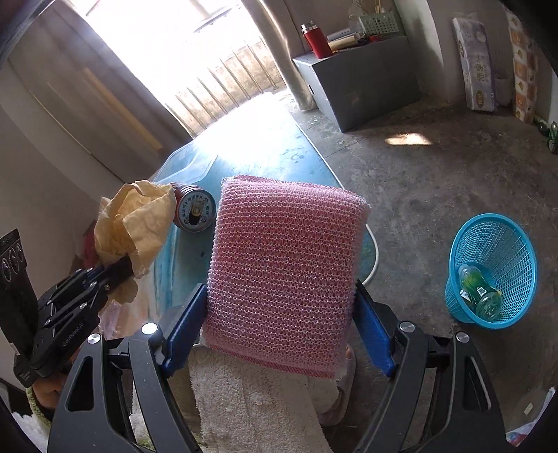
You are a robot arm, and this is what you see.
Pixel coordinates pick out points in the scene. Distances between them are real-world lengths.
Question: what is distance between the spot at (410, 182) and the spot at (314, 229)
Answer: 0.777 meters.

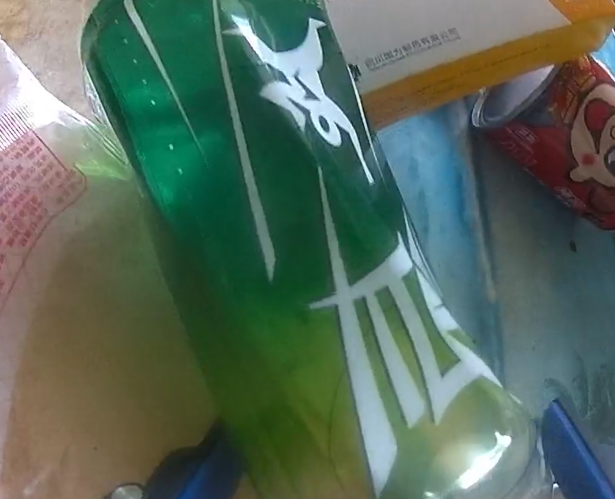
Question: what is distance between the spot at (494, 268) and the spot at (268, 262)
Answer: 0.133 meters.

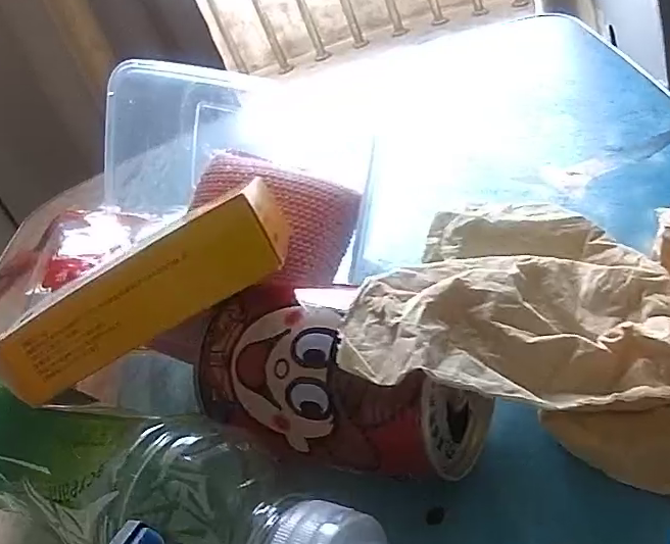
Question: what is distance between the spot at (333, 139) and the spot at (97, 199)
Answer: 0.367 meters.

